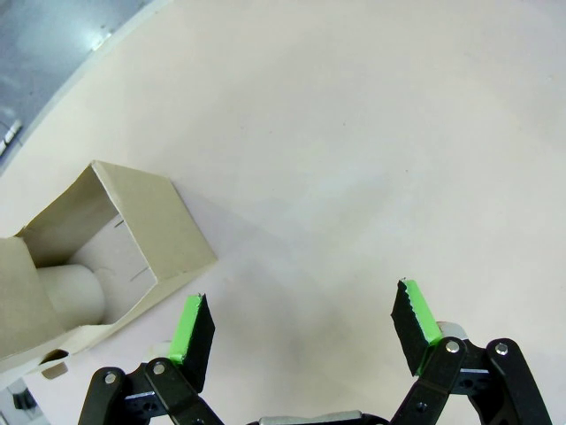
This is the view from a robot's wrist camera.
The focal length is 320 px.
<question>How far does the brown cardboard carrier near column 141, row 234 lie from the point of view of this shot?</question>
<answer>0.166 m</answer>
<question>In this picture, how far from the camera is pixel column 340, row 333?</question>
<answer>0.230 m</answer>
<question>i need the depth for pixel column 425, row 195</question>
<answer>0.226 m</answer>
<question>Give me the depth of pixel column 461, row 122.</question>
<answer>0.223 m</answer>
